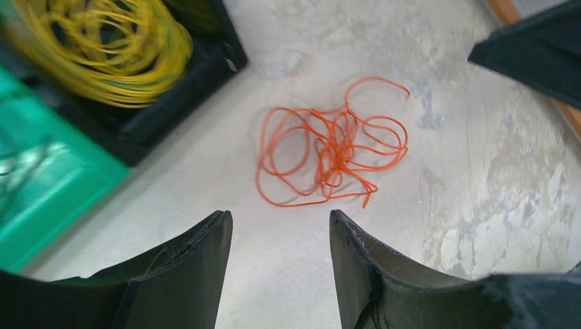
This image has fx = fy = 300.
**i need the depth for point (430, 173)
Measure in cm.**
Approximately 31.2 centimetres.

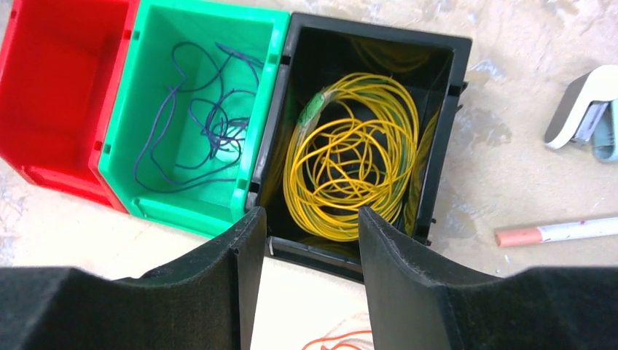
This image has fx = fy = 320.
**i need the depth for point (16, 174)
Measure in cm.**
Approximately 34.9 centimetres.

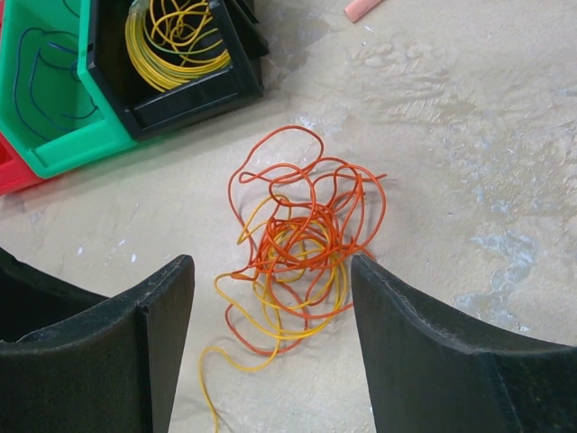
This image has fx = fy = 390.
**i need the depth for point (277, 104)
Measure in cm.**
Approximately 30.8 centimetres.

